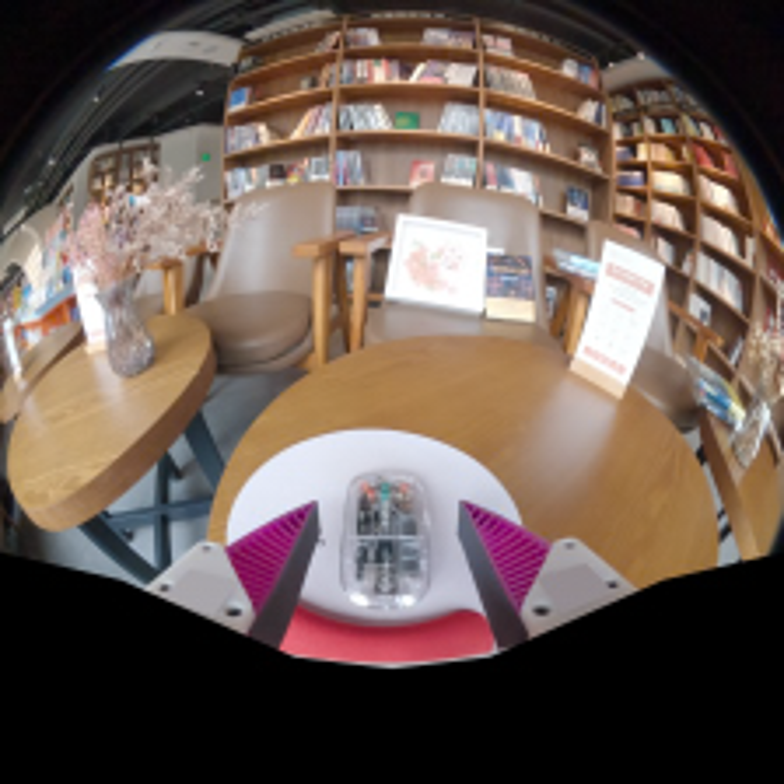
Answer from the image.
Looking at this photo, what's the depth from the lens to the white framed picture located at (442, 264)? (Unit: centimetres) 87.0 centimeters.
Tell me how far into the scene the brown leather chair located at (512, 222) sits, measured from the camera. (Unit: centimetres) 86.9 centimeters.
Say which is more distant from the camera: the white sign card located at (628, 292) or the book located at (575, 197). The book.
